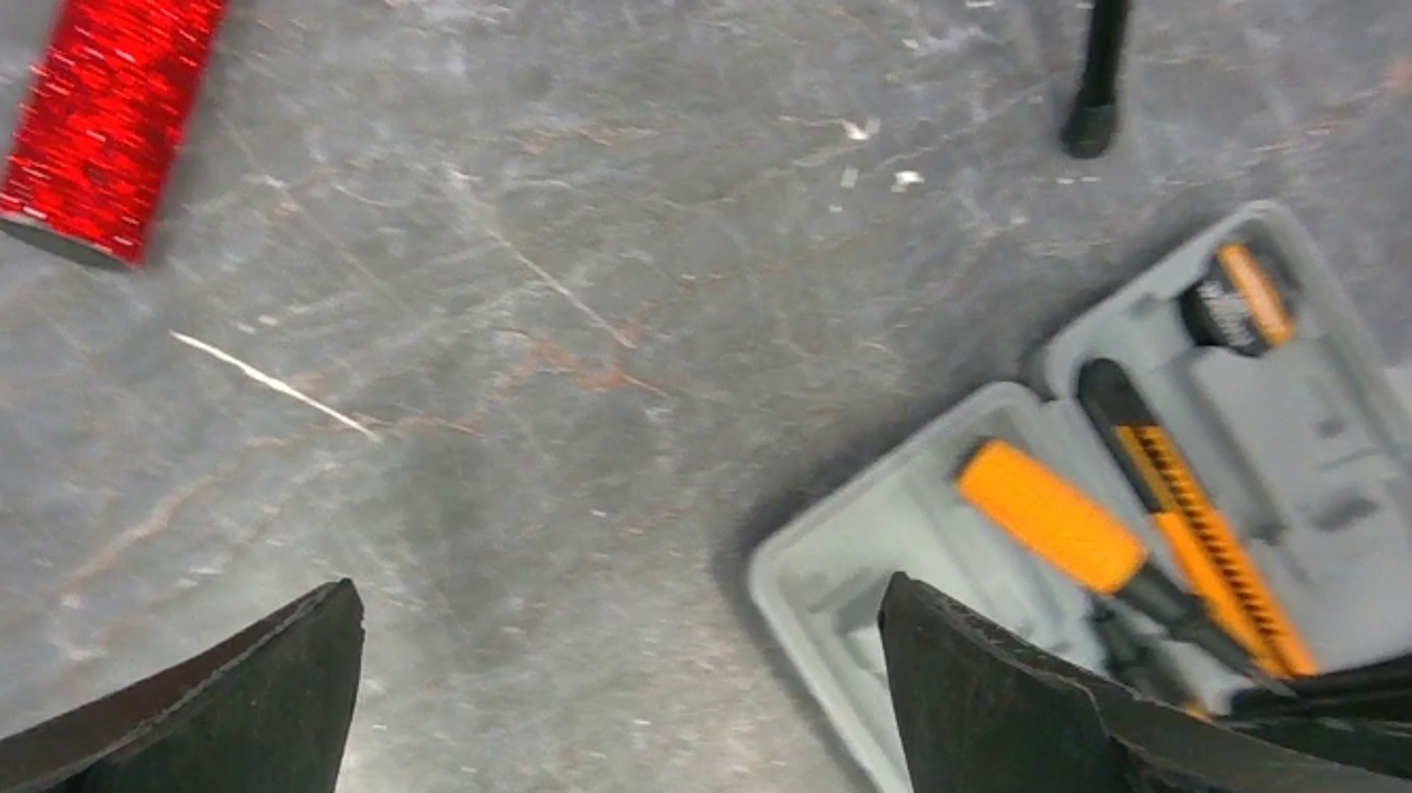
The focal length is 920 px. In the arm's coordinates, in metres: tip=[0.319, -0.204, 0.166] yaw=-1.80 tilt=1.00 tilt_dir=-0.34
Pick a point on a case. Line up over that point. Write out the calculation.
Case: at (1351, 435)
Where the gripper would land: (541, 601)
Offset right in the picture: about 0.310 m
Offset up in the picture: about 0.064 m
Picture right, in the arm's axes = (cos(yaw), sin(yaw)) = (cos(-1.80), sin(-1.80)) = (-0.227, -0.974)
Picture up, in the arm's axes = (-sin(yaw), cos(yaw)) = (0.974, -0.227)
Move = offset right * picture right + offset up * picture up = 0.310 * (-0.227, -0.974) + 0.064 * (0.974, -0.227) = (-0.008, -0.316) m
New position = tip + move = (0.319, -0.204) + (-0.008, -0.316) = (0.311, -0.520) m
Distance to move = sqrt((-0.008)^2 + (-0.316)^2) = 0.316 m
Lined up to begin with (within 0.02 m)? 0.316 >= 0.02, so no
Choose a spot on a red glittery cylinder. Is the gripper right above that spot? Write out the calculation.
Red glittery cylinder: at (110, 100)
Where the gripper would land: (541, 601)
Offset right in the picture: about -0.126 m
Offset up in the picture: about 0.140 m
Picture right, in the arm's axes = (cos(yaw), sin(yaw)) = (cos(-1.80), sin(-1.80)) = (-0.227, -0.974)
Picture up, in the arm's axes = (-sin(yaw), cos(yaw)) = (0.974, -0.227)
Move = offset right * picture right + offset up * picture up = -0.126 * (-0.227, -0.974) + 0.140 * (0.974, -0.227) = (0.165, 0.091) m
New position = tip + move = (0.319, -0.204) + (0.165, 0.091) = (0.484, -0.113) m
Distance to move = sqrt(0.165^2 + 0.091^2) = 0.188 m
Lined up (within 0.02 m)? 0.188 >= 0.02, so no
